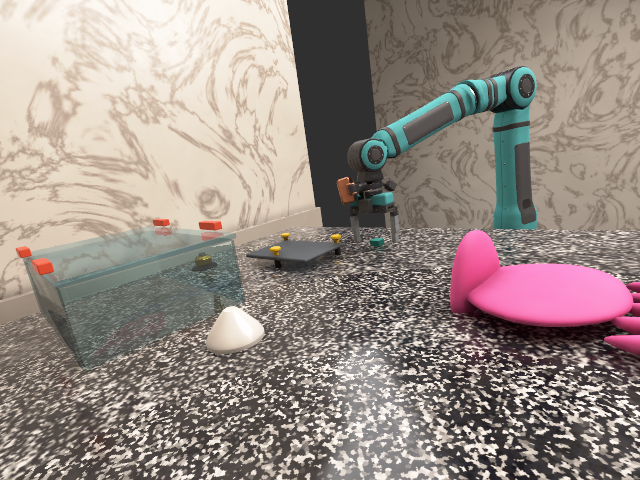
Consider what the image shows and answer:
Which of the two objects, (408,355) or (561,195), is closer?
(408,355)

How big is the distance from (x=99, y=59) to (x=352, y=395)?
3.760ft

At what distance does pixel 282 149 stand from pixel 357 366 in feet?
4.27

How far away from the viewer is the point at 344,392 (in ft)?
1.27

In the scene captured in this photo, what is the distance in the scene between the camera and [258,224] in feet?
4.82

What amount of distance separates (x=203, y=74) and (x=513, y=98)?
1.03 metres

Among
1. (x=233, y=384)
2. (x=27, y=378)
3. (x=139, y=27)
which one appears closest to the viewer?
(x=233, y=384)

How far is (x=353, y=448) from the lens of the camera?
12.22 inches

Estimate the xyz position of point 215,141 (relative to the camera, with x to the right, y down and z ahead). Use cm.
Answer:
(-39.2, -36.9, 131.2)

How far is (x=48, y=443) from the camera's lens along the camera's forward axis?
371 mm

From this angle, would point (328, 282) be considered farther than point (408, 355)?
Yes

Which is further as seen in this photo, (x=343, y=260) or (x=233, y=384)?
(x=343, y=260)

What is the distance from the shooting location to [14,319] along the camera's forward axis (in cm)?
85.5

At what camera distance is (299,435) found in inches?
13.15

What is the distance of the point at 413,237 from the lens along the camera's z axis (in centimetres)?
101.8

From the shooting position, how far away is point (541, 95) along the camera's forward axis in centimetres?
252.3

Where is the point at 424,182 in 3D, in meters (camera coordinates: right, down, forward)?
(0.962, -0.529, 3.221)

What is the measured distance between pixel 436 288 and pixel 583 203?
2570 mm

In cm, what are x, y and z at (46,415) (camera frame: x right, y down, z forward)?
(-32.8, 21.0, 42.0)

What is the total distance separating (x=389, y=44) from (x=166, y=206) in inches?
108.58

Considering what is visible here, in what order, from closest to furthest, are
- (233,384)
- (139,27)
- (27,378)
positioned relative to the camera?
(233,384) < (27,378) < (139,27)

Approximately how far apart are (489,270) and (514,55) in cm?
271.2

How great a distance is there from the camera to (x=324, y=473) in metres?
0.29
